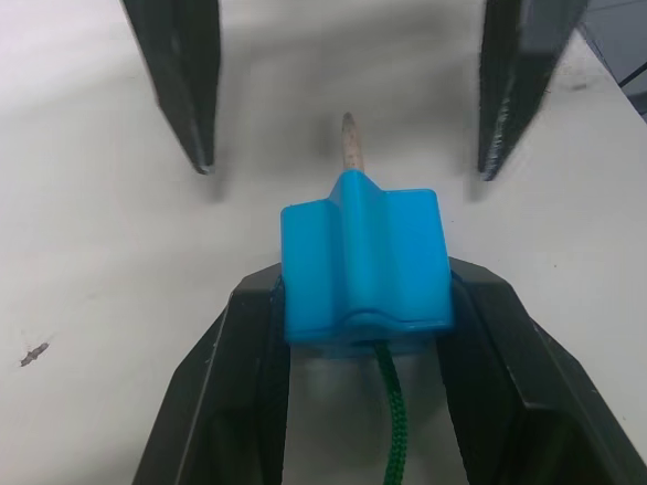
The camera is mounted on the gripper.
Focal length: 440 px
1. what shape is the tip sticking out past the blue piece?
it's a thin rod that narrows to a point.
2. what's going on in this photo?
a dark gripper is holding a blue plastic piece with a pointed tip sticking out one end and a green cord coming out the other, above a pale surface.
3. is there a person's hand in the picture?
no, there isn't
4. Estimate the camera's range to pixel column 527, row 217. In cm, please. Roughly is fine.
11
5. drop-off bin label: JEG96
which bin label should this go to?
JEG96
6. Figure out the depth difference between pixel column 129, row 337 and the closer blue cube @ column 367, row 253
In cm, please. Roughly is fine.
3
